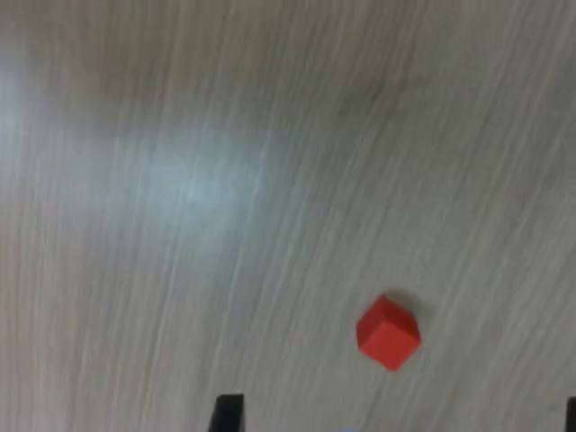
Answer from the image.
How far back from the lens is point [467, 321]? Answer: 32.8 cm
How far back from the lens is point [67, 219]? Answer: 31.5 cm
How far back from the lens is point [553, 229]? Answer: 30.3 cm
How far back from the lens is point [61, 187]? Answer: 30.8 cm
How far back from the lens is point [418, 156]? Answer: 29.0 cm
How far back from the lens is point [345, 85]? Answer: 27.8 cm
